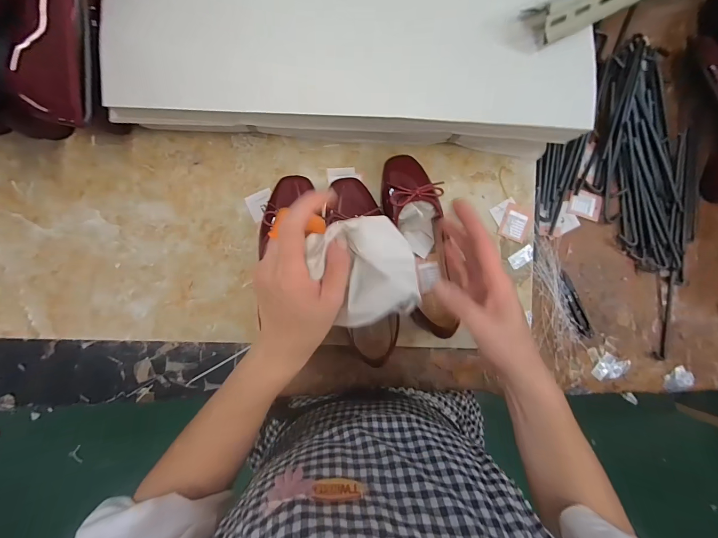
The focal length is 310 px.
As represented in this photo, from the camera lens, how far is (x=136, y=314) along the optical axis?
41.8 centimetres

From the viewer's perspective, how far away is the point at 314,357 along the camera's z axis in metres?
0.44

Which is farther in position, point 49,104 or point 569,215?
point 569,215

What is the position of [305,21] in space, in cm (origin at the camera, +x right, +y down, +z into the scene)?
(-7.1, -33.3, 42.3)

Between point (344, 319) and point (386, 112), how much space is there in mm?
368

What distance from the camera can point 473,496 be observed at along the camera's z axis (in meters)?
0.24

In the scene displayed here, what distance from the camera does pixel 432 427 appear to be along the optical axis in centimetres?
31.0

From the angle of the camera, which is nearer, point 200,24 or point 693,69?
point 200,24

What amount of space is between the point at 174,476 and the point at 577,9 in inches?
24.66

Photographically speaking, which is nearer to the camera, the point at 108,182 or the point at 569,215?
the point at 108,182

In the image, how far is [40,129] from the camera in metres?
0.37

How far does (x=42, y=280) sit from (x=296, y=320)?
39.1 cm

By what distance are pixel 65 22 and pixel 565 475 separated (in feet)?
2.09

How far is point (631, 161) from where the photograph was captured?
1.540 feet

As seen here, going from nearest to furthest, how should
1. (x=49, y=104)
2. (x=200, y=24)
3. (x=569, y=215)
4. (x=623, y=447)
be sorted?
(x=49, y=104), (x=200, y=24), (x=569, y=215), (x=623, y=447)

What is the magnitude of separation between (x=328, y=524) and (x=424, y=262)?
303 millimetres

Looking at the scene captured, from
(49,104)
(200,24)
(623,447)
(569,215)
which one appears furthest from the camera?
(623,447)

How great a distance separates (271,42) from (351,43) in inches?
4.35

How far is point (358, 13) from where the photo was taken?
16.85 inches

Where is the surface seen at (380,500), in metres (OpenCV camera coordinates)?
(0.015, 0.165, 0.223)

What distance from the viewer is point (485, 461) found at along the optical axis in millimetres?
283

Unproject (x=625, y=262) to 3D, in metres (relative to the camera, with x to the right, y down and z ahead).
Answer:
(0.399, -0.010, 0.471)

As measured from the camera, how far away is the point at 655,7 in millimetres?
491
